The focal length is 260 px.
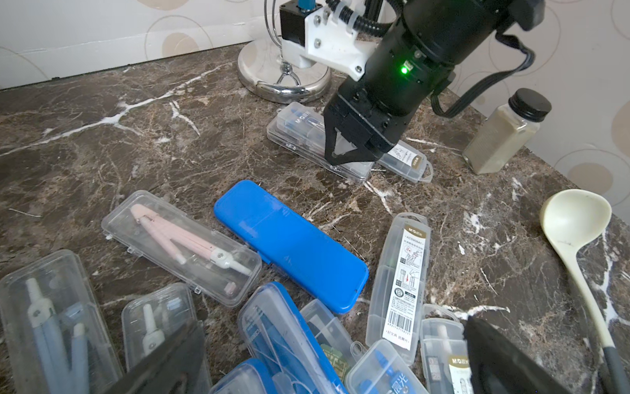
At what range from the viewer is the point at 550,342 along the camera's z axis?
24.3 centimetres

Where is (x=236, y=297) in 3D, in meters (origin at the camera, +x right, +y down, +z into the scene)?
(-0.063, 0.076, 0.222)

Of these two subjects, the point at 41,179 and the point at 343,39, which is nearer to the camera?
the point at 343,39

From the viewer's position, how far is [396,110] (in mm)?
210

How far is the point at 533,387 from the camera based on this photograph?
0.062 meters

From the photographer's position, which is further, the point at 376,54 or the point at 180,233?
the point at 180,233

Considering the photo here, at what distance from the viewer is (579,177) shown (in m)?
0.419

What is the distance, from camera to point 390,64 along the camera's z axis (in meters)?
0.187

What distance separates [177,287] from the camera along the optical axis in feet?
0.729

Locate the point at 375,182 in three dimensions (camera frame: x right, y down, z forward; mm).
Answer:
(76, -17, 322)

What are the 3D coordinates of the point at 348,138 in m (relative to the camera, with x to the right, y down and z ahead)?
(0.031, -0.050, 0.234)

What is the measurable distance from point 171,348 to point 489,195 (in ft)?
1.239

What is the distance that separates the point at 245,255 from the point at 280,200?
7.4 cm

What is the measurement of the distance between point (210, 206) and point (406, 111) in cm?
20.9

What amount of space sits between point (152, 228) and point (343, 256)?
0.569 feet

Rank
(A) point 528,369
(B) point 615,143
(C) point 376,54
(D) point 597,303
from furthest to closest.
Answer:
1. (B) point 615,143
2. (D) point 597,303
3. (C) point 376,54
4. (A) point 528,369

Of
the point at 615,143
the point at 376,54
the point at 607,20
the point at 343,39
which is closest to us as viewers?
the point at 376,54

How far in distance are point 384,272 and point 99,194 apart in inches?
11.20

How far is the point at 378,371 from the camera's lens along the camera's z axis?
7.31 inches

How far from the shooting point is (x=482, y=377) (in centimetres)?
8.4

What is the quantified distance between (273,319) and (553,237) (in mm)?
339

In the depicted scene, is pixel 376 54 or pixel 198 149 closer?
pixel 376 54

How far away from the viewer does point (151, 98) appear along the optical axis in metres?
0.351
